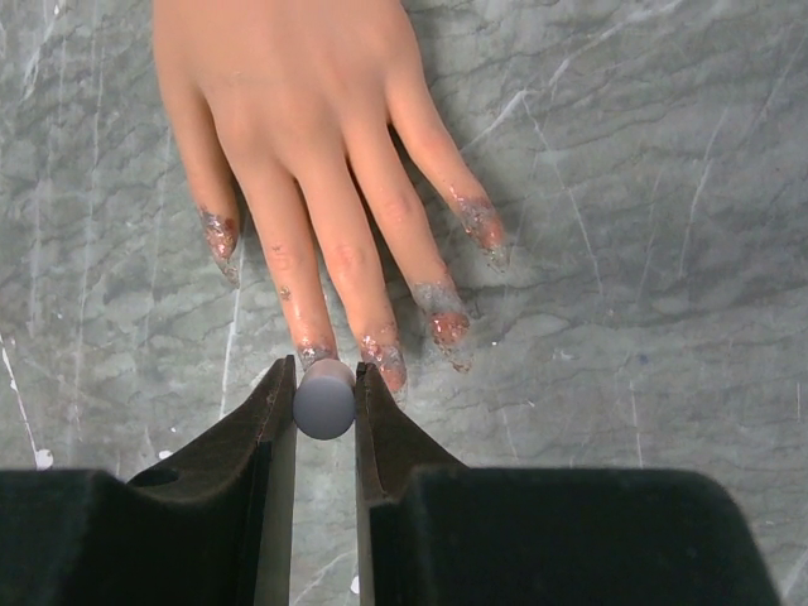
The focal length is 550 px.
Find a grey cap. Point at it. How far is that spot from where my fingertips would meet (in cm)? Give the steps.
Where the fingertips would meet: at (327, 369), depth ≈ 14.9 cm
Grey cap: at (325, 407), depth ≈ 12.9 cm
Ahead = object depth - fingertip depth = 12.9 - 14.9 = -2.0 cm
Right of the fingertips ≈ 0.0 cm
Down from the fingertips ≈ 0.6 cm
Straight-line distance = √(ahead² + right² + down²) = √((-2.0)² + 0.0² + 0.6²) = 2.1 cm
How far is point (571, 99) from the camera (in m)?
0.167
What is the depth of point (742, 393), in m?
0.173
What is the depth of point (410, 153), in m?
0.173
